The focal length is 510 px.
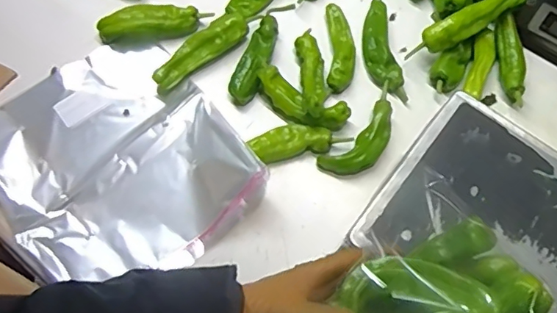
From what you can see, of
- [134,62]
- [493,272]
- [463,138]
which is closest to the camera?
[493,272]

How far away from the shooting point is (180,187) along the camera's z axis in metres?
0.668

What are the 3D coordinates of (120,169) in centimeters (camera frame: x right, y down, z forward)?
(-19.8, 1.5, 66.7)

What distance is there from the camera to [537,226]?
1.744 ft

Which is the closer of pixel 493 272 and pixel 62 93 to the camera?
pixel 493 272

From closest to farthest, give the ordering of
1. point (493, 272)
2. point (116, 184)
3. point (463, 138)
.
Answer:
point (493, 272)
point (463, 138)
point (116, 184)

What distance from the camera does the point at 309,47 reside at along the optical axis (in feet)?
2.302

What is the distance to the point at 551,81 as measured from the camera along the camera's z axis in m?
0.707

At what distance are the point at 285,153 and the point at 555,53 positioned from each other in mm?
417

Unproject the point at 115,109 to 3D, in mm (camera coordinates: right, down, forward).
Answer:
(-216, -65, 699)

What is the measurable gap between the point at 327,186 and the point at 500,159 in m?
0.217

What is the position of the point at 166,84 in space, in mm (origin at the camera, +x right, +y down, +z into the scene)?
(-151, -100, 704)

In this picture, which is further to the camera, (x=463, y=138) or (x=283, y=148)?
(x=283, y=148)

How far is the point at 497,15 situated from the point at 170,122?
473 mm

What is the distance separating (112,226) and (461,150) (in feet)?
1.382

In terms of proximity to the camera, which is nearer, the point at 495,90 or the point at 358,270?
the point at 358,270

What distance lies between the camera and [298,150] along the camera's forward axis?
665 mm

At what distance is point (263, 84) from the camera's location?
2.240 feet

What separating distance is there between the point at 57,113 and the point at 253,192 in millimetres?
289

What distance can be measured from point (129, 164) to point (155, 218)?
0.078m

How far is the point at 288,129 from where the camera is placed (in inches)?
26.10

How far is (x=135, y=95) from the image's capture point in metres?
0.734

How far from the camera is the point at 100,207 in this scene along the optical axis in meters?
0.644
